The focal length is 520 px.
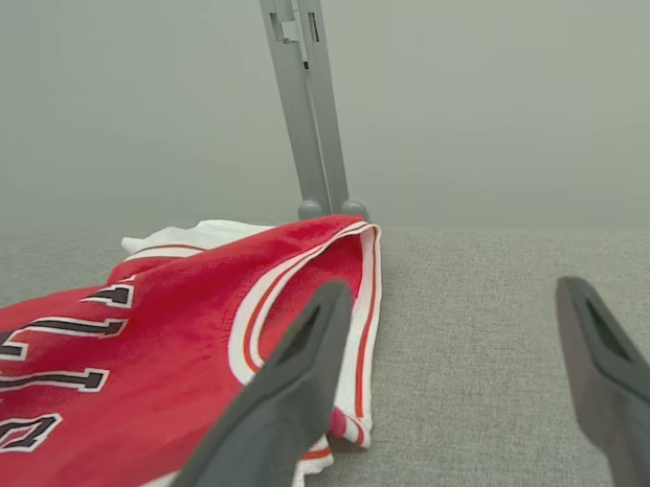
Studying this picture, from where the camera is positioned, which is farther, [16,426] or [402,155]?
[402,155]

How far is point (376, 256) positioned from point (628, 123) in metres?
0.493

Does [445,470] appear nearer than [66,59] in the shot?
Yes

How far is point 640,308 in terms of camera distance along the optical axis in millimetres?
287

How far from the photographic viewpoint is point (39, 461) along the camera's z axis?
26.0cm

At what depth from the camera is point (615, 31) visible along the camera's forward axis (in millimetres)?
582

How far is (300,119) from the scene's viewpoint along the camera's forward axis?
0.770 meters

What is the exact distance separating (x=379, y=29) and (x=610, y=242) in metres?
0.438

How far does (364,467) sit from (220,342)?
118 mm

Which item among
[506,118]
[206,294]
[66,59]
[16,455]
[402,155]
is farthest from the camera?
[66,59]

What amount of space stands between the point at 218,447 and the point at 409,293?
27.4 centimetres

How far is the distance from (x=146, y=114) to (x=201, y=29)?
0.539 feet

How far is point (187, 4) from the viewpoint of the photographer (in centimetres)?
73.6

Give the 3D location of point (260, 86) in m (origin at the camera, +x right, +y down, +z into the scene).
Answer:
(-0.087, -0.221, 0.762)

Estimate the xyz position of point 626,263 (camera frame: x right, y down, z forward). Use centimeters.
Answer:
(21.3, 1.5, 33.4)

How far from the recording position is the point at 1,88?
0.885 metres

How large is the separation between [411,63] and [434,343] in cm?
49.3

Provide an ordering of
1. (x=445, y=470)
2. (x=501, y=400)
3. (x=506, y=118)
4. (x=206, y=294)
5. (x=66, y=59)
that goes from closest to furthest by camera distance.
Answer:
(x=445, y=470) < (x=501, y=400) < (x=206, y=294) < (x=506, y=118) < (x=66, y=59)

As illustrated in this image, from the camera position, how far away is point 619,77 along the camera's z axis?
0.604 metres

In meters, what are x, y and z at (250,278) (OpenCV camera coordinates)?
(-0.045, 0.022, 0.340)

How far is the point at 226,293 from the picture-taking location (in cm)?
33.3

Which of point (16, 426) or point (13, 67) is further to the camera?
point (13, 67)

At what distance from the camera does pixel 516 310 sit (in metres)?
0.304
